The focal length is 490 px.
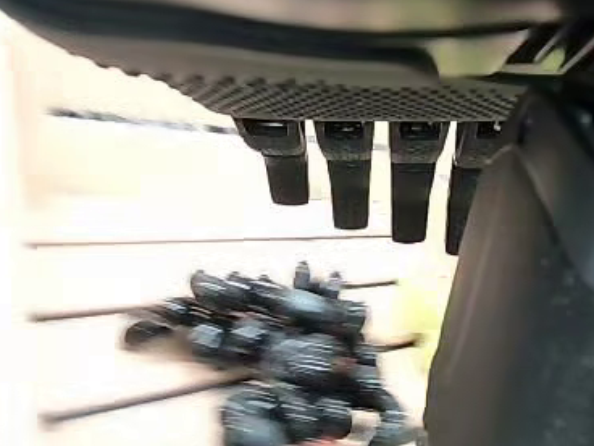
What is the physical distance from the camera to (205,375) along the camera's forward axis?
0.943 feet

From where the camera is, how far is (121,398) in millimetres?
270

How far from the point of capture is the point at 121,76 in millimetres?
378

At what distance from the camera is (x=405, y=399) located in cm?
28.9

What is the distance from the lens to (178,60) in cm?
6.7

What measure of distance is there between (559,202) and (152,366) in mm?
274

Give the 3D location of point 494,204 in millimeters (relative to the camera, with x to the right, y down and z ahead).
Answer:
(27, -3, 64)

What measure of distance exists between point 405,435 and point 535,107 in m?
0.20

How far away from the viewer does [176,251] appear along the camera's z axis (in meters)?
0.37

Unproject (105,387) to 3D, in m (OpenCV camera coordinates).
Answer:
(-0.101, 0.088, 0.273)

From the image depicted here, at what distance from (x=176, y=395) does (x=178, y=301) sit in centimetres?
5.8

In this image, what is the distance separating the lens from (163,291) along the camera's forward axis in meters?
0.34

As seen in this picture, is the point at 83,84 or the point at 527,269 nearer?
the point at 527,269

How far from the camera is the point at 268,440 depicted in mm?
220

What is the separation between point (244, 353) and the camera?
11.05 inches

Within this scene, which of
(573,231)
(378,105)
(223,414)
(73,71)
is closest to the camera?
(573,231)

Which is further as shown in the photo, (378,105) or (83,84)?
(83,84)

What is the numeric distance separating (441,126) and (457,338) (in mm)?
62

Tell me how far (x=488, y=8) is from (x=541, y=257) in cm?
2.8

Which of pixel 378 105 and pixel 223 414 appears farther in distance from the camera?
pixel 223 414

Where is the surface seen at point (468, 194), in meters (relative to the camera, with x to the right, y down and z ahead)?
(0.050, -0.008, 0.138)

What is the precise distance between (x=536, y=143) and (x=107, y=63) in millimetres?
56

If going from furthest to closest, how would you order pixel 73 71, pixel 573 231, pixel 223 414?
pixel 73 71 > pixel 223 414 > pixel 573 231
